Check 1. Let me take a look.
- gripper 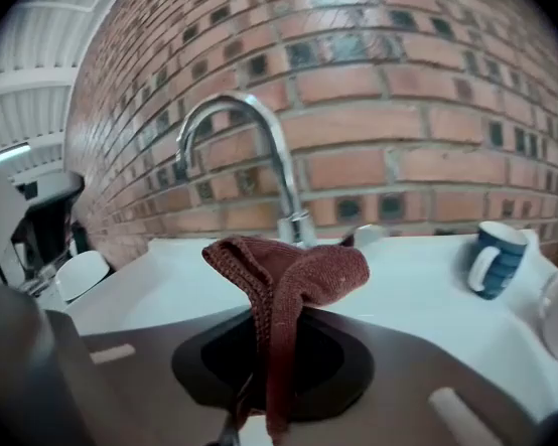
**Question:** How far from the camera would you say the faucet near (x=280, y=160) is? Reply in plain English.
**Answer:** 6.0 inches, roughly.

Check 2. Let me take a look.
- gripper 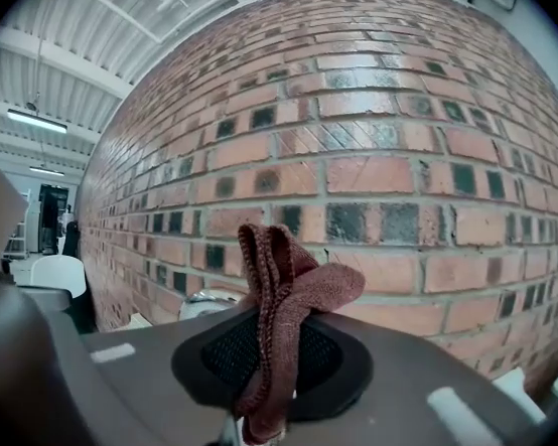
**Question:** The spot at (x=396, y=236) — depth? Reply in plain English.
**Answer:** 6.1 inches, roughly.

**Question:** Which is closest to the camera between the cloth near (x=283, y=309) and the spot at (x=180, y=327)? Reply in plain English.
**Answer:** The spot at (x=180, y=327), I think.

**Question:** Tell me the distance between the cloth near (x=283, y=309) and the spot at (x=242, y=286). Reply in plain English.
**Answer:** Estimated: 6.1 inches.

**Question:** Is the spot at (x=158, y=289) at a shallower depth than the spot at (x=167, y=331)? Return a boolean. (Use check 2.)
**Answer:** False

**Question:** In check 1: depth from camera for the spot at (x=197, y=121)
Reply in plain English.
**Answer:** Its depth is about 5.9 inches.

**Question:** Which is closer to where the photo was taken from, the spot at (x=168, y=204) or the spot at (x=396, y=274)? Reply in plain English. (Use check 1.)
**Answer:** Looks like the spot at (x=396, y=274).

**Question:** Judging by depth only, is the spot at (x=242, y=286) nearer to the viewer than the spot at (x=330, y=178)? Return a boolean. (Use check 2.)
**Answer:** False

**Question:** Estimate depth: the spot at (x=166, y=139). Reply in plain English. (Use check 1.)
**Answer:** The camera is 10.9 inches from the spot at (x=166, y=139).

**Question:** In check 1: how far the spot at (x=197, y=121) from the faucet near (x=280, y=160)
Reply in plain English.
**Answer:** Looks like 4.4 inches.

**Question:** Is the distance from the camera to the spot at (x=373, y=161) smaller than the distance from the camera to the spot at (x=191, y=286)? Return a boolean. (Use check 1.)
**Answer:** True

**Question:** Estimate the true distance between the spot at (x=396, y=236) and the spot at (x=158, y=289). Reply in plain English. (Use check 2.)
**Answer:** I get 19.0 inches.

